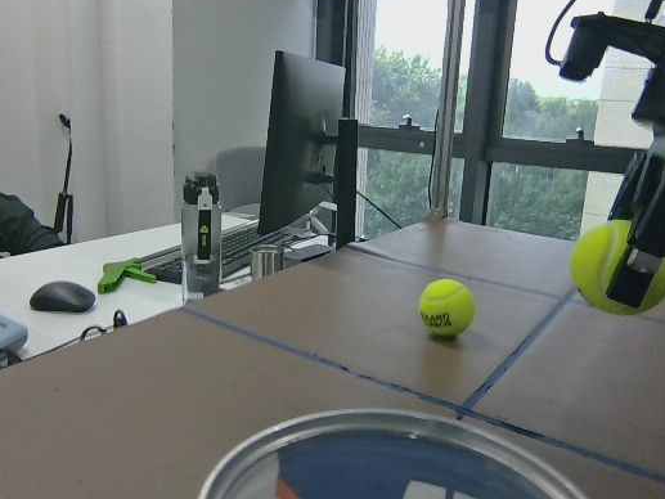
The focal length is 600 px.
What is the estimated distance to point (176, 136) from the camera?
7.685 ft

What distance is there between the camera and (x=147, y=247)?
1.42 metres

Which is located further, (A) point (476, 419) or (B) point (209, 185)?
(B) point (209, 185)

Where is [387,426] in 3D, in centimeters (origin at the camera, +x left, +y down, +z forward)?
(-4.9, 15.7, 53.5)

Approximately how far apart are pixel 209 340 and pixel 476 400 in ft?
1.00

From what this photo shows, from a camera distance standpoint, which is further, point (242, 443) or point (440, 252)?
point (440, 252)

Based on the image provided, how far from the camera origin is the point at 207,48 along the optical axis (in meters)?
2.40

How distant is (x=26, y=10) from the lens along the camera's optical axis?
8.031 feet

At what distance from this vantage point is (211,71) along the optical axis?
243.4 centimetres

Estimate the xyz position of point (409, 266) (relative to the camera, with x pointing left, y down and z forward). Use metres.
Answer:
(-0.133, 0.030, 1.026)

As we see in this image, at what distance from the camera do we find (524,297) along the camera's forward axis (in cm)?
89.4

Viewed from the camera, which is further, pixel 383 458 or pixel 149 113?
pixel 149 113

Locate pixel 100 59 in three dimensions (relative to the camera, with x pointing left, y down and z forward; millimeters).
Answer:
(942, -773, 2431)

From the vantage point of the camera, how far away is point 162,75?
2295 mm

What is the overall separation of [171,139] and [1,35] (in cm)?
82.4

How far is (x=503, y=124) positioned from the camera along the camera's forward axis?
2.74 meters

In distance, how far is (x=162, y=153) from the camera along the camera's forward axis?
7.807ft

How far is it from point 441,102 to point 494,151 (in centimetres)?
153.6

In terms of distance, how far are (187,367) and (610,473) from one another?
40.6cm

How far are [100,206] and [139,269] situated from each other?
153.2 cm

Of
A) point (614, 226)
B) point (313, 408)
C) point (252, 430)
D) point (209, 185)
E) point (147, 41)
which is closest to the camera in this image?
point (614, 226)

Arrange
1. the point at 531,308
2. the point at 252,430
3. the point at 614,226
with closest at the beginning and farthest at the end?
the point at 614,226, the point at 252,430, the point at 531,308

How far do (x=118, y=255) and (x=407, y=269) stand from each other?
2.285 feet
